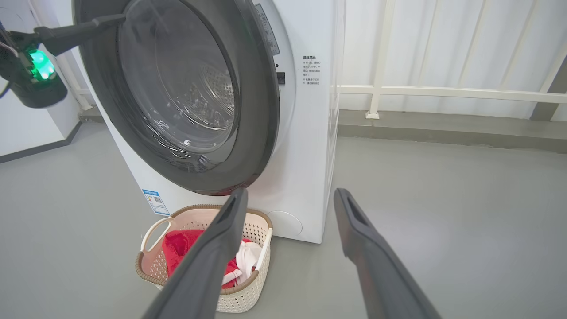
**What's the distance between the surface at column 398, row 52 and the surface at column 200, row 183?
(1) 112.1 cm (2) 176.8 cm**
1

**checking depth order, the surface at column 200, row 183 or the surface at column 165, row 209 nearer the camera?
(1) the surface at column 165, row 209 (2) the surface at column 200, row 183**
2

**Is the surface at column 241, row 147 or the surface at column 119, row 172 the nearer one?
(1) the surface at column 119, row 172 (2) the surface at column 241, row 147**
2

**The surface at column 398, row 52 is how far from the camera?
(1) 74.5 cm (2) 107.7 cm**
2

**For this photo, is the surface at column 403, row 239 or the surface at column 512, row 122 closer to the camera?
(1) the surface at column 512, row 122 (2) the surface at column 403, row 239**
2

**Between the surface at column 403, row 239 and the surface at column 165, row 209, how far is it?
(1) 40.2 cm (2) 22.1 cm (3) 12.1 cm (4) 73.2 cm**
4

